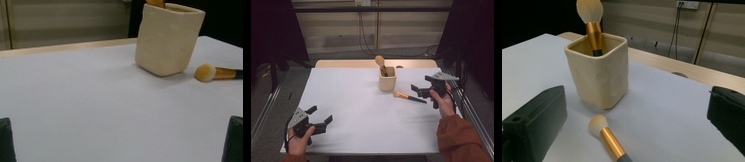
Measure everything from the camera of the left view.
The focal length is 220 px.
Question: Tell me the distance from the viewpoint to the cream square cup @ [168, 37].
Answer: 35.3 centimetres

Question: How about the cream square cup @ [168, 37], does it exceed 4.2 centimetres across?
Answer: yes

